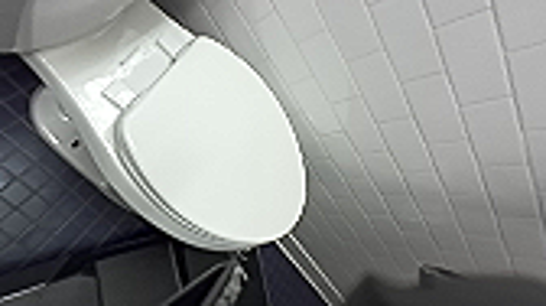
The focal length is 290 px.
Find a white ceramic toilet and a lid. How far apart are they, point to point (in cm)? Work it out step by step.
White ceramic toilet: pixel (157, 112), depth ≈ 48.2 cm
Lid: pixel (206, 135), depth ≈ 54.1 cm
Gap in the image plane ≈ 7.6 cm
Depth gap = 54.1 − 48.2 = 5.9 cm
Total distance = √(gap in the image plane² + depth gap²) = √(7.6² + 5.9²) = 9.6 cm
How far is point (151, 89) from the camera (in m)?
0.49
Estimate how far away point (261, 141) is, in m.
0.64
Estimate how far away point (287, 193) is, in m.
0.68
